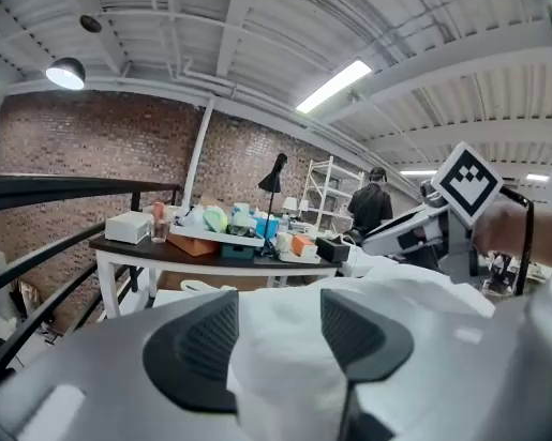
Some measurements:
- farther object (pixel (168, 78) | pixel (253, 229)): pixel (168, 78)
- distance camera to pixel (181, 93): 6.7 feet
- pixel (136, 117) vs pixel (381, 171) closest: pixel (381, 171)
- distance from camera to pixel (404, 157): 12.0 feet
